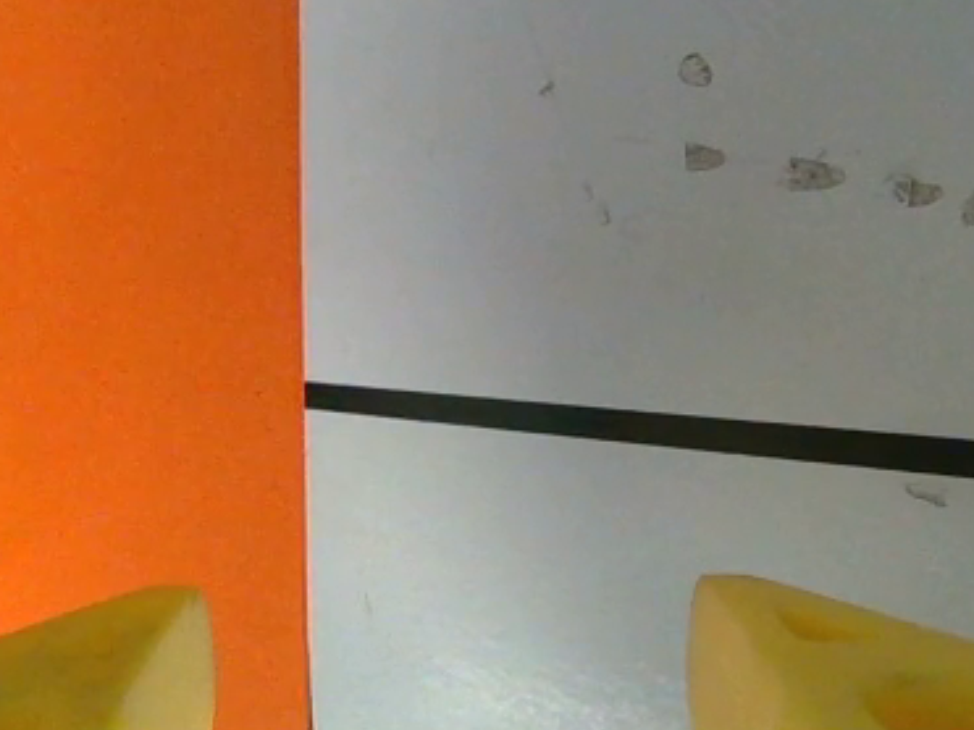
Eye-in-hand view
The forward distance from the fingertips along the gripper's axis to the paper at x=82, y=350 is 7.5 cm.
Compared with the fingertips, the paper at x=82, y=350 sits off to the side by 5.7 cm left.
